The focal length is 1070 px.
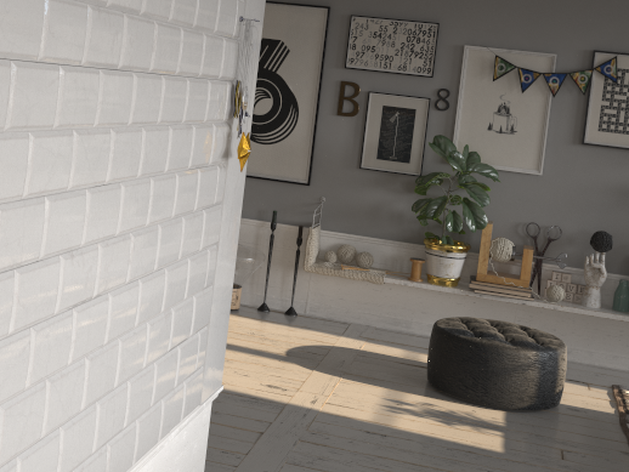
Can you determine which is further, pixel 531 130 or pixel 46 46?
pixel 531 130

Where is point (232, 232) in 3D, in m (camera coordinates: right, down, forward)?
(-0.25, -0.01, 3.30)

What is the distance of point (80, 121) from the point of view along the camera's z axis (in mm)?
2006

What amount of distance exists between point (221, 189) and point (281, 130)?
4.35 m

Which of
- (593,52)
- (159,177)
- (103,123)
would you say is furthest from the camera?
(593,52)

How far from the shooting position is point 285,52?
7343 mm

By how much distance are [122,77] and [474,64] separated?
5.21 m

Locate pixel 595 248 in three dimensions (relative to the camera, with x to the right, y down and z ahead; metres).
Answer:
(1.74, 0.06, 6.95)

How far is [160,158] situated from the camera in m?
2.51

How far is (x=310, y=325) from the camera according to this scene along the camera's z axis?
284 inches

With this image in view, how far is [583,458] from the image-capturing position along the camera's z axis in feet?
17.3

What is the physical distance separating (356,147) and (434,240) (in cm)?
81

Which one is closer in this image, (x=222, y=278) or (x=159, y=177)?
(x=159, y=177)

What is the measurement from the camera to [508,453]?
517cm

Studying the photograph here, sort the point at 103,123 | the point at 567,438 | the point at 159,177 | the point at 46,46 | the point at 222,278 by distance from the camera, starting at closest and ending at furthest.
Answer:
the point at 46,46 → the point at 103,123 → the point at 159,177 → the point at 222,278 → the point at 567,438

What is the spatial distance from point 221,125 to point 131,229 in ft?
2.27

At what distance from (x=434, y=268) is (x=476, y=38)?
1542 millimetres

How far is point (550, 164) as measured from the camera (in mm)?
7133

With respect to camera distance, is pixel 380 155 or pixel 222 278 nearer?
pixel 222 278

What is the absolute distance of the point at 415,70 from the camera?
7.20m

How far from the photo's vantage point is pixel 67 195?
201 centimetres

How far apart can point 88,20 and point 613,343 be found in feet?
19.1

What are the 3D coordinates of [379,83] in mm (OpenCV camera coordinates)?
(441, -1035, 7273)
